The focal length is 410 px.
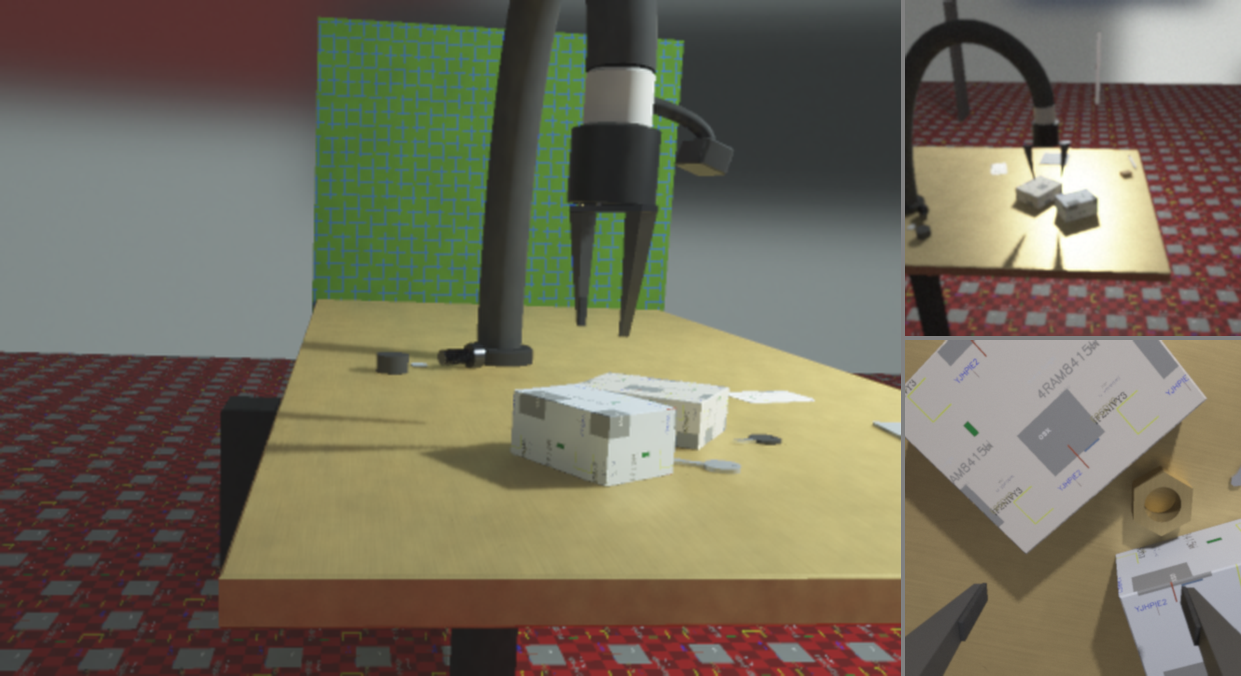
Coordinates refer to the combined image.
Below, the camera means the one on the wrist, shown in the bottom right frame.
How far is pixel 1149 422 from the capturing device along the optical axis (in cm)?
18.6

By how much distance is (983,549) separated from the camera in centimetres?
25.6

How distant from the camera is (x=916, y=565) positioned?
26.2 cm

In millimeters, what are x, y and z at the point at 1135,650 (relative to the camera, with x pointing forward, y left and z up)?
(272, -42, -96)

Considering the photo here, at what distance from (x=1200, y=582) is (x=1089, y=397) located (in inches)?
4.06

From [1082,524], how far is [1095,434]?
7.2 cm

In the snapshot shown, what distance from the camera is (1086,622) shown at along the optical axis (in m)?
0.268

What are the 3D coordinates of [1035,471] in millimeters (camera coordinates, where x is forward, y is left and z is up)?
(196, 18, 18)

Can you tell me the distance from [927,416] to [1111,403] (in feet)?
0.277

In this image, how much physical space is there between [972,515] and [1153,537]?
0.110 meters

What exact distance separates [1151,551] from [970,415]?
0.408ft

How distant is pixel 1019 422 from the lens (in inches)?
7.47

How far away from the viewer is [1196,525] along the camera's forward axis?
0.242 m

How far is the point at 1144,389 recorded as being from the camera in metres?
0.181

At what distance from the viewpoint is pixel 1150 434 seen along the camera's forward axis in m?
0.187

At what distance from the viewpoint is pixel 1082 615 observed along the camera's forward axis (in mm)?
266

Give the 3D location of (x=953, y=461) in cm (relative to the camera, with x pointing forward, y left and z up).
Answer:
(19.8, 5.7, 2.2)
